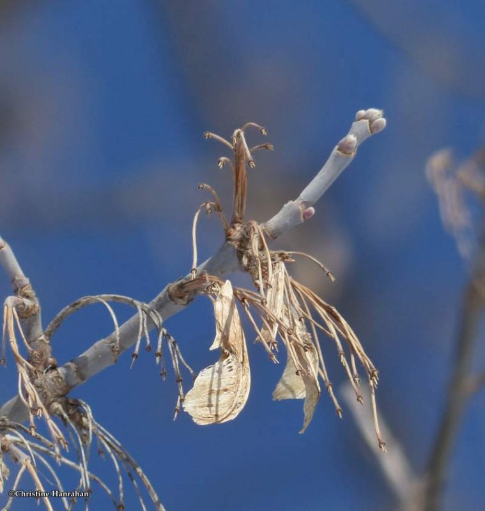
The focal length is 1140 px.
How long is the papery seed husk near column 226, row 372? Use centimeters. 3.5 cm
